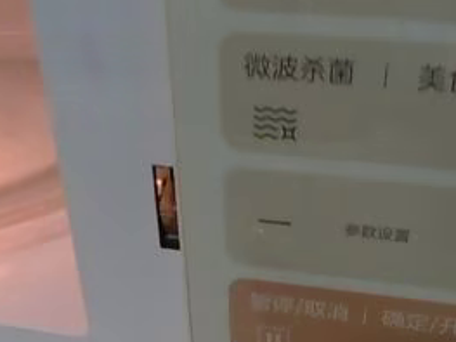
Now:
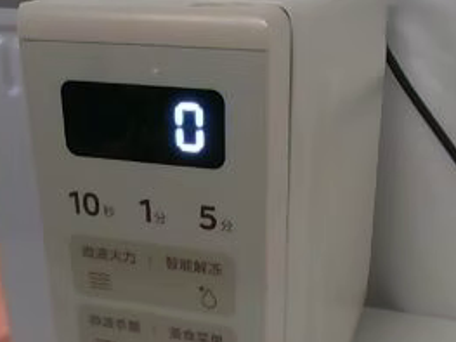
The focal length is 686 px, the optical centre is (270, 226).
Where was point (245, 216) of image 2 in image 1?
out of view
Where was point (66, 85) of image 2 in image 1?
out of view
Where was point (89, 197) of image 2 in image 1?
out of view
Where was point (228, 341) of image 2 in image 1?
out of view
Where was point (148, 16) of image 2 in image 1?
out of view
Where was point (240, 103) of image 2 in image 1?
out of view
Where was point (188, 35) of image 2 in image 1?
out of view
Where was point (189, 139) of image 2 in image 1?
out of view
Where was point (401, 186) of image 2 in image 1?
out of view
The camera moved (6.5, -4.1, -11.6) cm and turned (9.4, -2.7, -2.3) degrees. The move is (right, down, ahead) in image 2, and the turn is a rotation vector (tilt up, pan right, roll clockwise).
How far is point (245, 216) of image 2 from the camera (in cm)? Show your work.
Match in image 1: out of view, so can't triangulate
Estimated depth ~ 20.8 cm
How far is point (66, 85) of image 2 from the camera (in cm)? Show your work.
Match in image 1: out of view, so can't triangulate
Estimated depth ~ 20.7 cm
